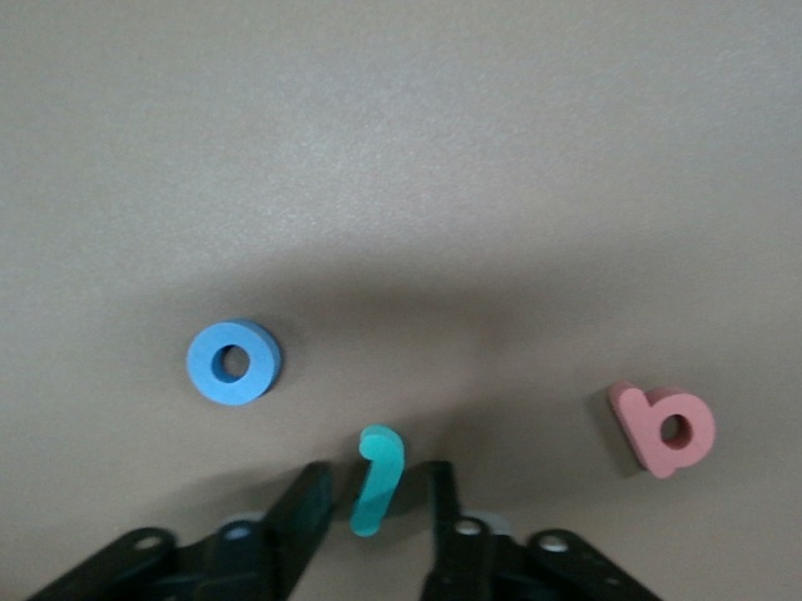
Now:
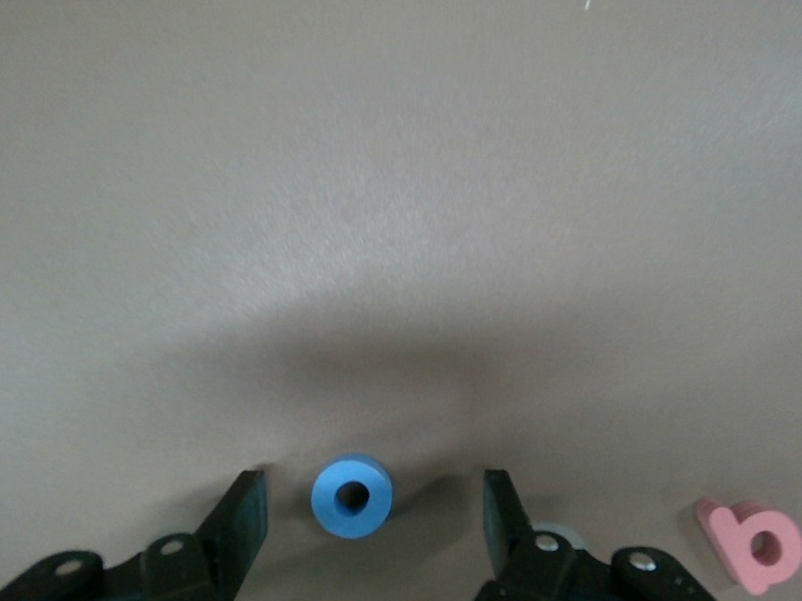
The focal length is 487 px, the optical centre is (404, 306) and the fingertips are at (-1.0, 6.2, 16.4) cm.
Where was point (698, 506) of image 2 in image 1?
[611, 389]
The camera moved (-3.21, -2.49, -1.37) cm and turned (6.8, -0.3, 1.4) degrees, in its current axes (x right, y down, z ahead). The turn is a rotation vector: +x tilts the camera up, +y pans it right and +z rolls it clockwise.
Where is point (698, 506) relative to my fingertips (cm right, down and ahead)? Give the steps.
Match in image 1: (611, 389)
Lens distortion: small
Without the rotation = (611, 389) rotated by (-6.8, 0.3, -1.4) degrees = (622, 445)
Shift in x = 622 - 698 = -76 px
Pixels from centre = 622 - 404 = 218 px
Depth = (focal length * move right - pixels from centre * move ahead) / shift = (487 * (-3.21) - 218 * (-1.37)) / (-76) = (-1563.27 - (-298.66)) / (-76) = -1264.61 / (-76) = 16.6 cm
Right of the camera = (x - centre x) * depth / focal length = (698 - 404) * 16.6 / 487 = 10.0 cm
Down from the camera = (y - centre y) * depth / focal length = (506 - 306) * 16.6 / 487 = 6.8 cm
From the fingertips = (right, down, depth) - fingertips = (10.0, 6.8, 16.6) - (-1.0, 6.2, 16.4) = (11.0, 0.6, 0.2) cm
Between the fingers? no
